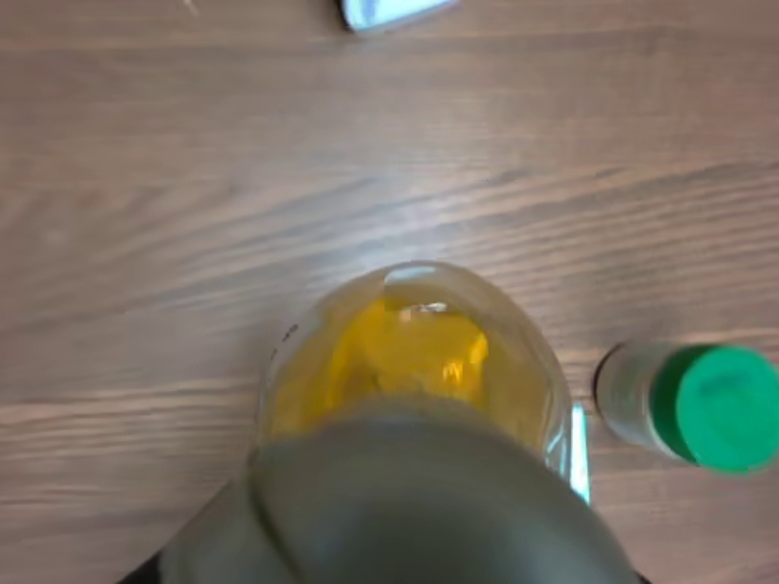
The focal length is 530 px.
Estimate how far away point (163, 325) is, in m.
0.319
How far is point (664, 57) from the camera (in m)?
0.375
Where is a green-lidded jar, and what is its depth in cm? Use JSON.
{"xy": [693, 398], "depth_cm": 27.1}
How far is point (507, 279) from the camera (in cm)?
34.9
